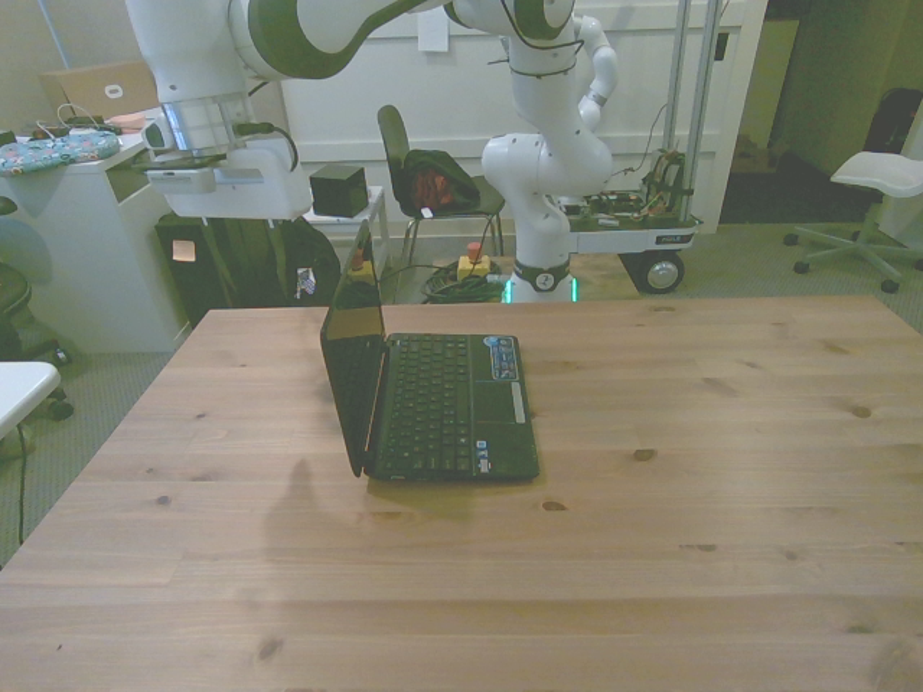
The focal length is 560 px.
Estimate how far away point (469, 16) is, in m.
0.832
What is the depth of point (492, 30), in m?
0.838
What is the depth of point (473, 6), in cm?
81.0
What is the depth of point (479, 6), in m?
0.802
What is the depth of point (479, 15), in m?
0.814
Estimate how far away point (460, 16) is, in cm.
84.8
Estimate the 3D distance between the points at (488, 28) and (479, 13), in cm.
2.5
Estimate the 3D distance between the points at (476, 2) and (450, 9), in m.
0.063
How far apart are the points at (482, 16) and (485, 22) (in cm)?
1.0
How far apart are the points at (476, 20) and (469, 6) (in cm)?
2.2
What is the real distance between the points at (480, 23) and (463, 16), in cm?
3.4
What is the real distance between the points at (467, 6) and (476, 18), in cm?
2.0
